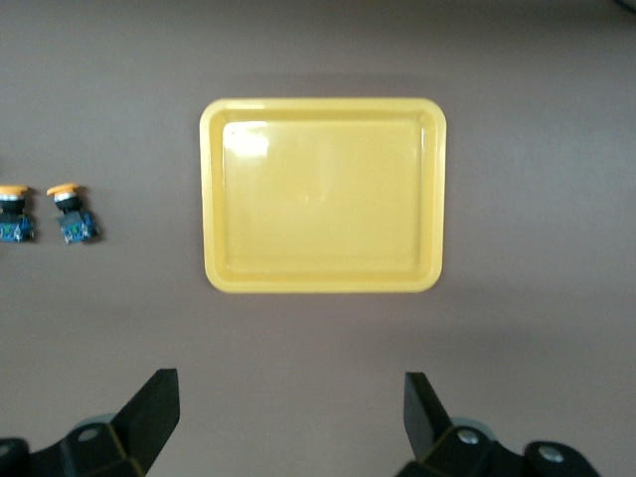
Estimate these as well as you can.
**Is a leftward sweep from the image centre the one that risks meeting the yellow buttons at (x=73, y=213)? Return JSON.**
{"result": "yes"}

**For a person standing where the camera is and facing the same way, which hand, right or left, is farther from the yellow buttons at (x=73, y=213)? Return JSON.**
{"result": "right"}

